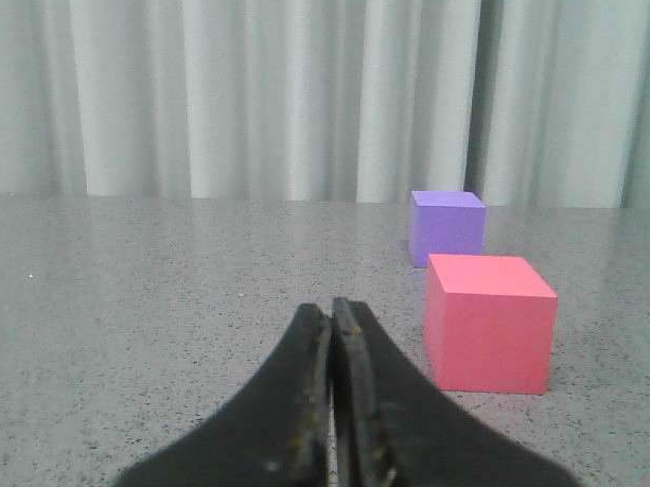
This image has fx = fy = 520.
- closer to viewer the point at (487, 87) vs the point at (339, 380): The point at (339, 380).
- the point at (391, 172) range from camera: 28.4 inches.
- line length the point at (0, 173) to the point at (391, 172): 21.4 inches.
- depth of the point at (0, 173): 28.7 inches.
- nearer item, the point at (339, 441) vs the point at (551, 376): The point at (339, 441).
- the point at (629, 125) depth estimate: 26.3 inches.
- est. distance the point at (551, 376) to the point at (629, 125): 19.4 inches.
